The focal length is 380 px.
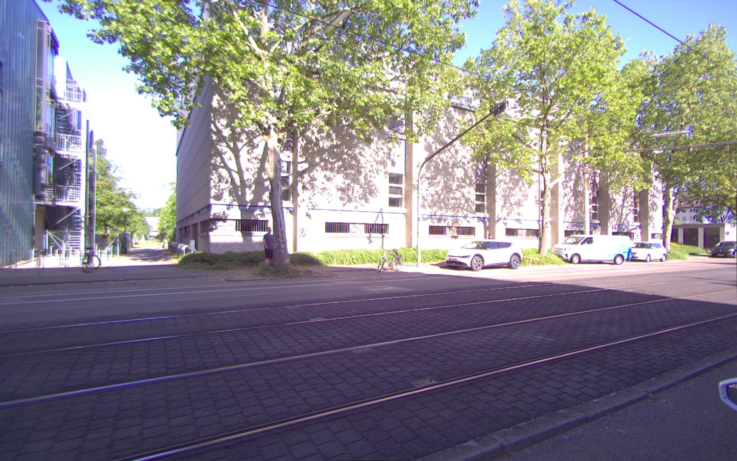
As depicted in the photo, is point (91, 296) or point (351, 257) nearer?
point (91, 296)

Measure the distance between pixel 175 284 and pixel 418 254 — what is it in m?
14.2

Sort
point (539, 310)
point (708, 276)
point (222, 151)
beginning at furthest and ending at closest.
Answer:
point (222, 151)
point (708, 276)
point (539, 310)

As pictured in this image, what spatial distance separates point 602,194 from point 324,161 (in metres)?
28.1

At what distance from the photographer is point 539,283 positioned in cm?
1087

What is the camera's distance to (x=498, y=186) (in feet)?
91.1

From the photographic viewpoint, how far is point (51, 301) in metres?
8.35

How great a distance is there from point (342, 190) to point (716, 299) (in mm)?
16998

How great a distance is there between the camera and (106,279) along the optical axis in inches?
510

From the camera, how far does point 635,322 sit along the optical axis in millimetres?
6176

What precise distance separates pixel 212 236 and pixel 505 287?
1419 cm

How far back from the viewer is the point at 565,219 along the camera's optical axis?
3338 centimetres

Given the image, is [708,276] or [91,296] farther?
[708,276]

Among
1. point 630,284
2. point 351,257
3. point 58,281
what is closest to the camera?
point 630,284

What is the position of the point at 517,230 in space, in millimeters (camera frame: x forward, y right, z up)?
(30249, 11684, 215)

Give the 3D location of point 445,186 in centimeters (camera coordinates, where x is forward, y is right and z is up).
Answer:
(2611, 511, 308)

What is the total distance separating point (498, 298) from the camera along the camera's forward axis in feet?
27.3

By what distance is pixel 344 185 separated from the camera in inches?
873

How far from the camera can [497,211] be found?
1092 inches

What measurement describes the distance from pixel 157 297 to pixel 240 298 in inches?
82.2

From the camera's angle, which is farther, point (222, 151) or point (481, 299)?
point (222, 151)

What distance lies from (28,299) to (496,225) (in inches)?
1008

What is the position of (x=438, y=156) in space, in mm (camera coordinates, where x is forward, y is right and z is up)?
(25798, 4597, 5052)
